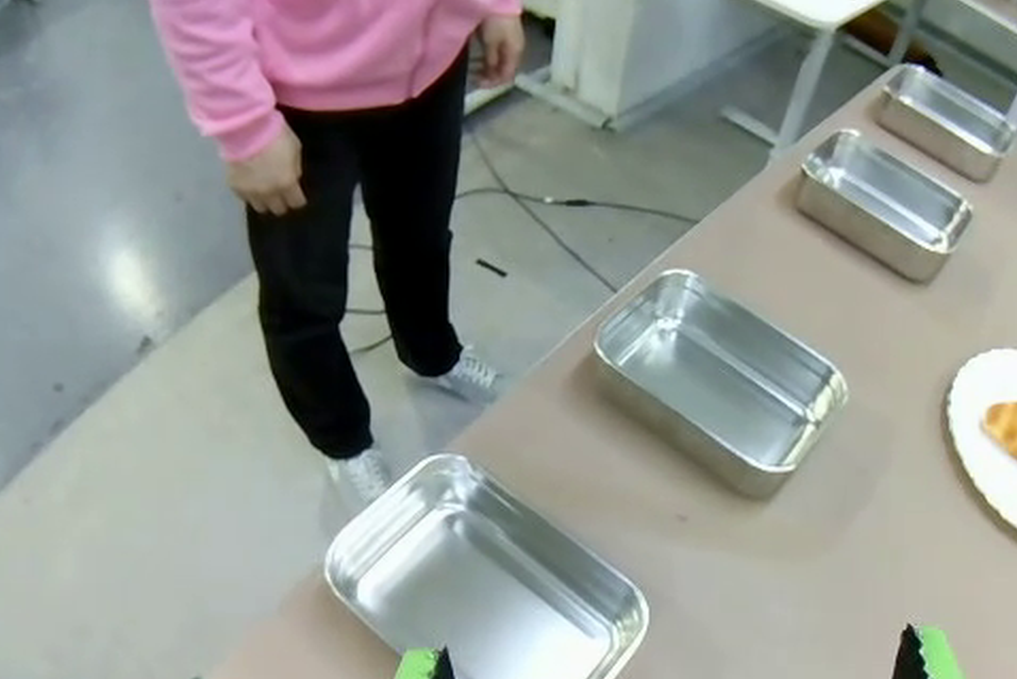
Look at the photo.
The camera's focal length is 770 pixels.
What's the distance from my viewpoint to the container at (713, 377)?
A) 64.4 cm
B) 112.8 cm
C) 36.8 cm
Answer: A
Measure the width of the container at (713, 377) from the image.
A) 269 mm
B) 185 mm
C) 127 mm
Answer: B
